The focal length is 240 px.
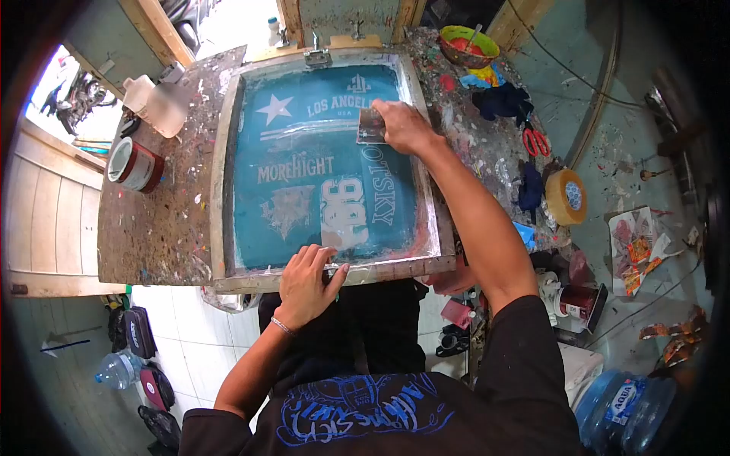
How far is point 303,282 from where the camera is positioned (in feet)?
1.13

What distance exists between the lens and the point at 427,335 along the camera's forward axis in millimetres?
1036

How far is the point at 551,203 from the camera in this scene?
438 millimetres

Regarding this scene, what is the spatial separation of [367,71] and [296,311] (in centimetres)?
56.1

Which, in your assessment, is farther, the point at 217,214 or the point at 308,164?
the point at 308,164

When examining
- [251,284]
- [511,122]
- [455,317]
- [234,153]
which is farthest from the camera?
[455,317]

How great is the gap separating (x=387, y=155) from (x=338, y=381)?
17.05 inches

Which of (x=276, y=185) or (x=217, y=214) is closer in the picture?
(x=217, y=214)

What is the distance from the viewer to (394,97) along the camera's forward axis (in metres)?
0.48

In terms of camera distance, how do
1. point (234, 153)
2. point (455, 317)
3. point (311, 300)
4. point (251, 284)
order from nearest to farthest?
point (311, 300), point (251, 284), point (234, 153), point (455, 317)

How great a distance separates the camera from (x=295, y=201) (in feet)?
1.44

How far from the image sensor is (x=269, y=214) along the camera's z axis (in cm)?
43.3

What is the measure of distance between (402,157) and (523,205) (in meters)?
0.31

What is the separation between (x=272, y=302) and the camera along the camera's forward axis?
0.45m

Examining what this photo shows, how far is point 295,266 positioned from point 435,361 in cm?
99.1

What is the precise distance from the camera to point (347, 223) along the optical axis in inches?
17.44

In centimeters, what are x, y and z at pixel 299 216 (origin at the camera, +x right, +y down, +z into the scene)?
(-12.3, -3.7, 43.5)

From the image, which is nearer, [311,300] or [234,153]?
[311,300]

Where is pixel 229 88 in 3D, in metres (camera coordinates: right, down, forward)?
(-0.328, -0.358, 0.417)

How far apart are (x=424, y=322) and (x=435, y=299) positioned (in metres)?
0.13

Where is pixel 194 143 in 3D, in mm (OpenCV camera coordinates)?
(-423, -229, 436)

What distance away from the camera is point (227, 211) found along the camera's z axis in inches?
15.98

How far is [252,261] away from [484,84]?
2.409 ft
